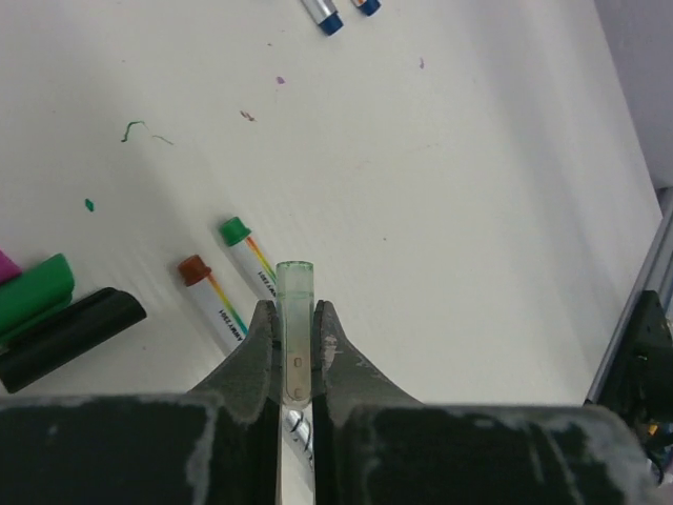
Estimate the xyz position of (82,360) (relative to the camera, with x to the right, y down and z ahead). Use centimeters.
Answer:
(-7.8, 3.3, 13.4)

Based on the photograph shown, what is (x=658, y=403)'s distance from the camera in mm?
382

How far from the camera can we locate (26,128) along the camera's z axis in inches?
5.16

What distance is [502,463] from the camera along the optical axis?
0.03 metres

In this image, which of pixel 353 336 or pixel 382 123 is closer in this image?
pixel 353 336

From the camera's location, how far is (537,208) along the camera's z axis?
342 millimetres

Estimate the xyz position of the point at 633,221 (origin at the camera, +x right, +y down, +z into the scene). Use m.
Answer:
(0.298, -0.031, 0.473)

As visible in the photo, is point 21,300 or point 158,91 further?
point 158,91

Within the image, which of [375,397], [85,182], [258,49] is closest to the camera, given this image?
[375,397]

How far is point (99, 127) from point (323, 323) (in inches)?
3.93

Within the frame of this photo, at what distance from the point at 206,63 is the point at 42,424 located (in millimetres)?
170

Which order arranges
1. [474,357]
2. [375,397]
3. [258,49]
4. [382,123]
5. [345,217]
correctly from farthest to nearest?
[474,357] > [382,123] > [345,217] > [258,49] > [375,397]

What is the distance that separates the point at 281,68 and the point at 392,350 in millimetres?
141

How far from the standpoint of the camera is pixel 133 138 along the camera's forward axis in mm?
152

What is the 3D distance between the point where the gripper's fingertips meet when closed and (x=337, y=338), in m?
0.04

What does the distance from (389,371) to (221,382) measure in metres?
0.15

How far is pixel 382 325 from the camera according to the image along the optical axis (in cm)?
22.2

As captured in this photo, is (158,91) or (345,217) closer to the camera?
(158,91)

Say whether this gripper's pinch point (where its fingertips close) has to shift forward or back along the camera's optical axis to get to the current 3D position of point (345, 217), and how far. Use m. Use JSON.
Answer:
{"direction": "forward", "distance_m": 0.065}

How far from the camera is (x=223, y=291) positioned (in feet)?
0.53

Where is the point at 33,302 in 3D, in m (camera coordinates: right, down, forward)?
(-0.084, 0.014, 0.120)

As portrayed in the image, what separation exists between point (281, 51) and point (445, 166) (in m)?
0.12

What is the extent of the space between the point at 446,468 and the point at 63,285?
0.13 metres

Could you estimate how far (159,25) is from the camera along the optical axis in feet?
0.54

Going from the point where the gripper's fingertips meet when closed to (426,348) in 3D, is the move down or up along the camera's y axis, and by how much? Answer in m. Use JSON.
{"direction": "down", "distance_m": 0.031}

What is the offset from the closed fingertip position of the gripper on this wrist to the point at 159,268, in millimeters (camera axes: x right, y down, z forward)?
(-50, -14, 5)

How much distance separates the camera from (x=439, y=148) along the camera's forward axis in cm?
27.0
